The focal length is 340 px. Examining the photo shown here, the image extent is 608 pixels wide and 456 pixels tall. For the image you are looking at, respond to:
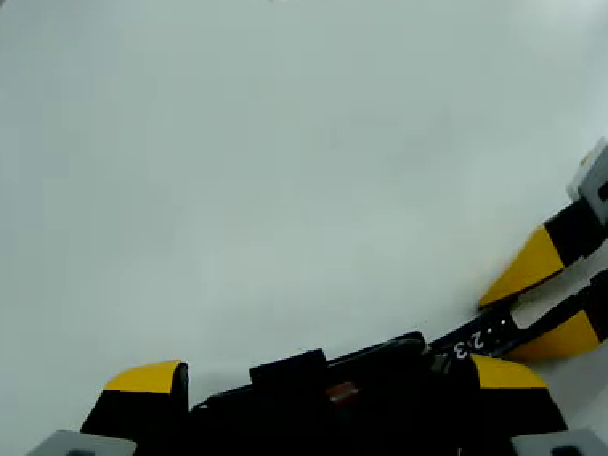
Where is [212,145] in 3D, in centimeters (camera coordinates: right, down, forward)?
(-5.3, -4.6, 18.5)

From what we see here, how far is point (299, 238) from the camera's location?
0.536ft

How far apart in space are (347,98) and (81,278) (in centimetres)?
18.7

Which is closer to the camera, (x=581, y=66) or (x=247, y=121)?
(x=247, y=121)

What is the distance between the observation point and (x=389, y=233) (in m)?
0.164

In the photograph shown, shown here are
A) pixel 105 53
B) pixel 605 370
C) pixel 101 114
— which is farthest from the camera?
pixel 105 53

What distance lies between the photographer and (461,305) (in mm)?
149

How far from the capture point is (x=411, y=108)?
0.197 meters

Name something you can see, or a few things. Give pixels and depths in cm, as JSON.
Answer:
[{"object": "blade", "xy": [480, 336], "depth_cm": 13.7}]

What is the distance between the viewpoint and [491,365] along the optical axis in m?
0.088

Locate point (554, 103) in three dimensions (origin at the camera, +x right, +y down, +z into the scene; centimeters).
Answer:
(20.0, -10.1, 20.7)

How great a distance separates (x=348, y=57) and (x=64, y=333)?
9.70 inches

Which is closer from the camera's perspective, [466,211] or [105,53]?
[466,211]

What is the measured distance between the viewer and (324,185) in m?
0.175

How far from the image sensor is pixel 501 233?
0.163 metres

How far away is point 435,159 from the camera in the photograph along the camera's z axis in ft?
0.596

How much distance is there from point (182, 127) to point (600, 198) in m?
0.221

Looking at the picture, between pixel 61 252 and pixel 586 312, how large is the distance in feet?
0.874
